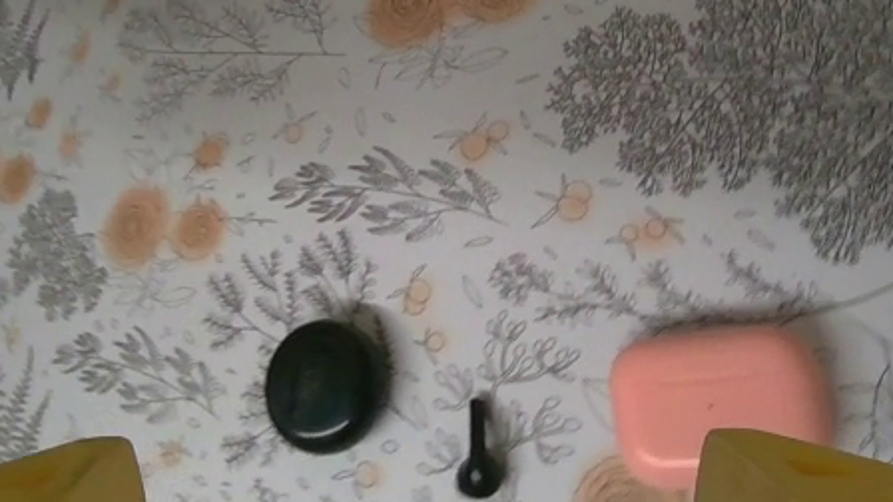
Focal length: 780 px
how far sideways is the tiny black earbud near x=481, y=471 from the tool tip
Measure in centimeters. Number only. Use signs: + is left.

-2.3

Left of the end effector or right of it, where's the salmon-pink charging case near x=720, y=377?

right

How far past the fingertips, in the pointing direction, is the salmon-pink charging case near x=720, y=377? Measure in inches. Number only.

4.2

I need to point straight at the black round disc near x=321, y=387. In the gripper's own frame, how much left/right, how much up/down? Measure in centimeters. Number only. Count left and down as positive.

3.2, 11.8

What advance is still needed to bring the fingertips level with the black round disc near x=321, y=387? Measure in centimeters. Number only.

15.3

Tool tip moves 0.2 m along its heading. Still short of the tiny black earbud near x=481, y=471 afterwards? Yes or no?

no

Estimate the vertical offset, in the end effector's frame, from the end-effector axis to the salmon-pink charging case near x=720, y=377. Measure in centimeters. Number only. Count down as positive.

7.5

